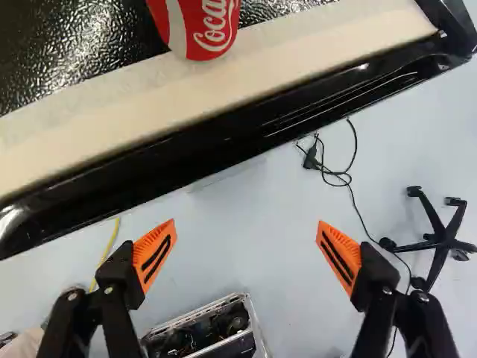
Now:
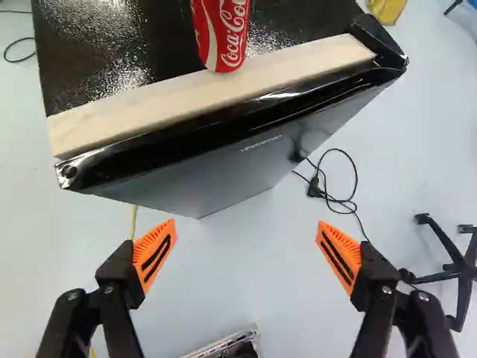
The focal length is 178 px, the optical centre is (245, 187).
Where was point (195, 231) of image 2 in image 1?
[186, 206]
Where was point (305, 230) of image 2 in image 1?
[298, 202]
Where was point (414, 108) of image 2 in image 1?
hidden
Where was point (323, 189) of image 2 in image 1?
[320, 161]
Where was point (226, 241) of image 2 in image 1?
[218, 214]
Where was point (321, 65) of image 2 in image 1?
[358, 45]
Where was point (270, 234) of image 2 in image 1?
[262, 207]
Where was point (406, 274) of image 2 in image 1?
[388, 244]
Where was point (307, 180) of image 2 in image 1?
[304, 151]
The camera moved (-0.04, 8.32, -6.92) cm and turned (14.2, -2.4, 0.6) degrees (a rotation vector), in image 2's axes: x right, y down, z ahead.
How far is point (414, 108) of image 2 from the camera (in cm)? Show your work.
Same point in image 1: hidden, so can't triangulate
Estimated depth ≈ 128.0 cm
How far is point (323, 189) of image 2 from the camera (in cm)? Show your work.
Same point in image 1: (320, 161)
Lens distortion: small
With the camera's turn undone = (320, 161) rotated by (-14.2, 2.4, -0.6) degrees = (328, 204)
Shift in y = 204 - 189 = 15 px
Pixels from centre = 204 - 187 = 17 px
Depth = (focal length · move down - pixels from centre · move ahead) / shift = (178 · 8.32 - 17 · (-6.92)) / 15 = (1480.96 - (-117.64)) / 15 = 1598.6 / 15 = 106.6 cm
